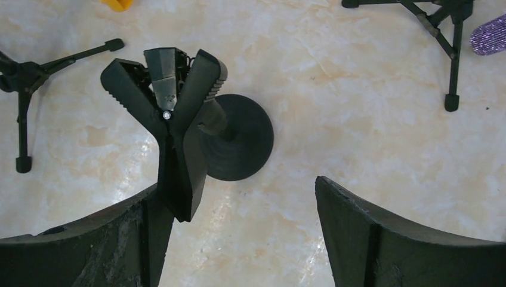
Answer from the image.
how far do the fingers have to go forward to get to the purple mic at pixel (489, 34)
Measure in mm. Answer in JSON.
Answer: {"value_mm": 195}
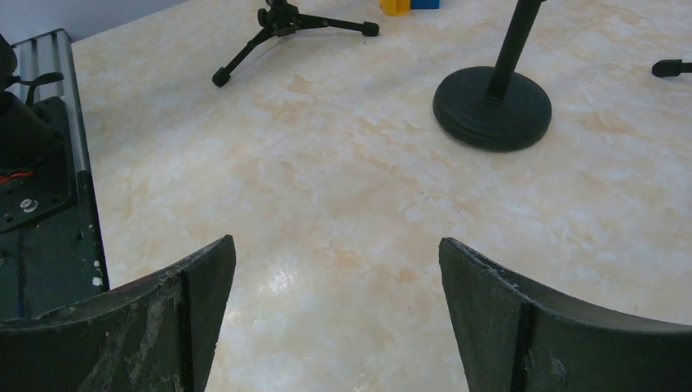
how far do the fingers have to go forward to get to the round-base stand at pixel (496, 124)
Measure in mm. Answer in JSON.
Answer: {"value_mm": 176}
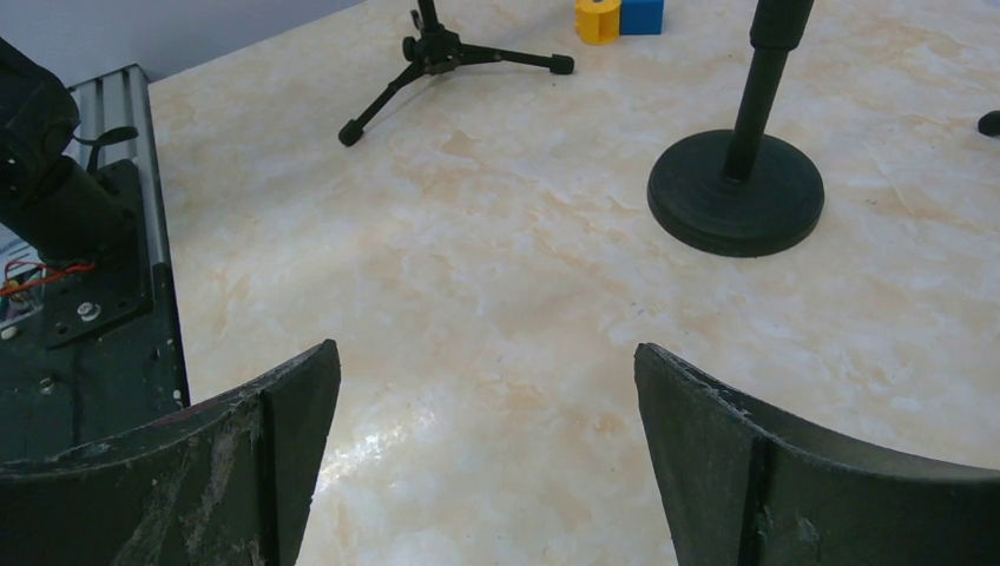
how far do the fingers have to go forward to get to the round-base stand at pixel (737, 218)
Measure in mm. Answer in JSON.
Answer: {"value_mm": 155}
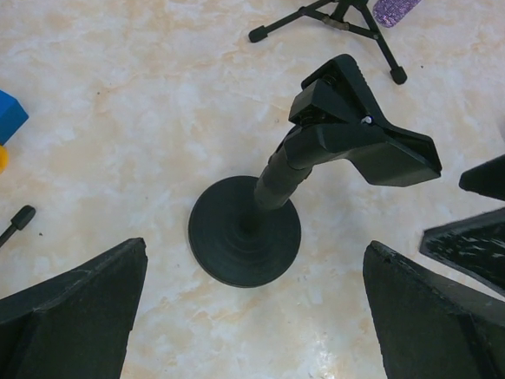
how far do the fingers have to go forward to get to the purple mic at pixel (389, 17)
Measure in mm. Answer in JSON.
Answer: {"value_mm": 379}
